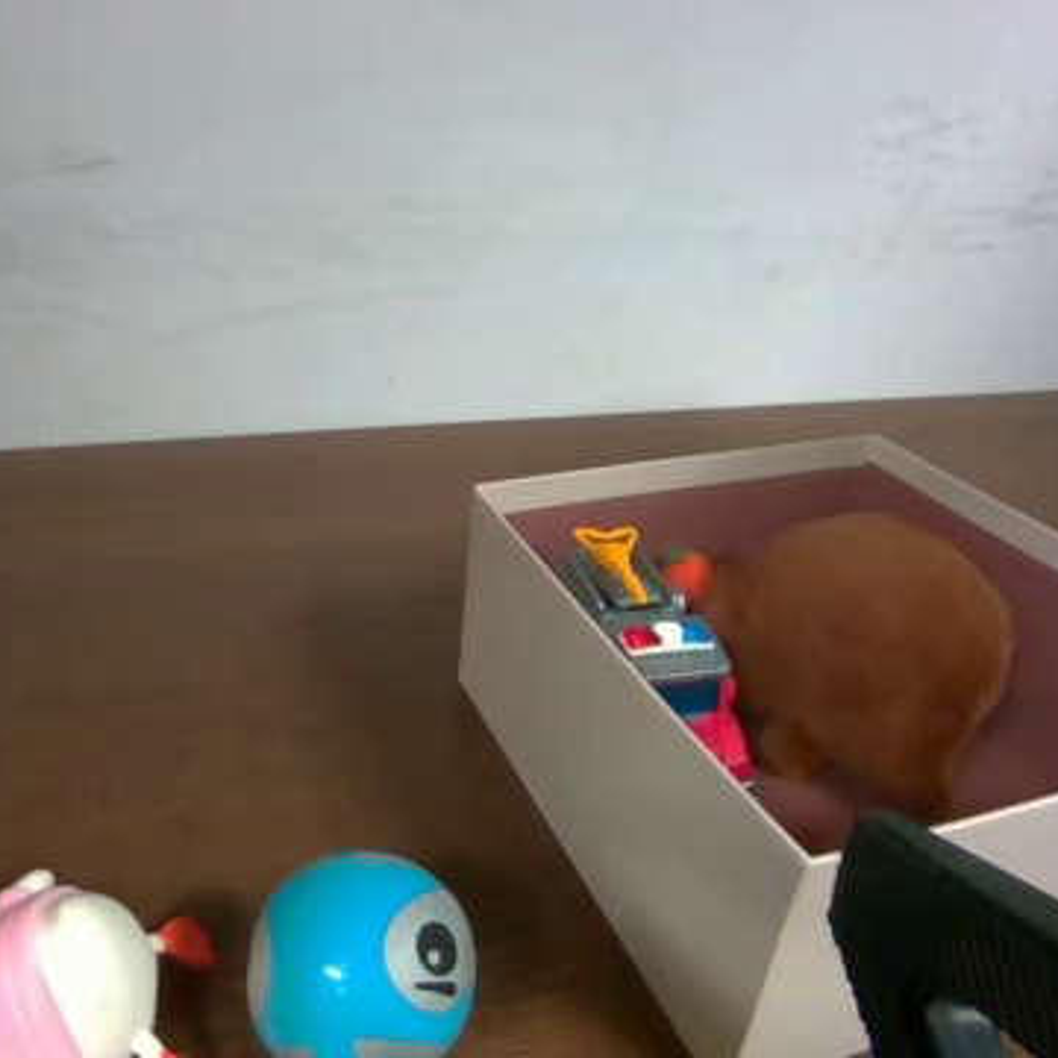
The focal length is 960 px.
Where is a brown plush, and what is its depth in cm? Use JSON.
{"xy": [853, 612], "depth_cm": 33.8}
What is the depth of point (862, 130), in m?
0.616
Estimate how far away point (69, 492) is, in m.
0.549
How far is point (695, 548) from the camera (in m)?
0.409
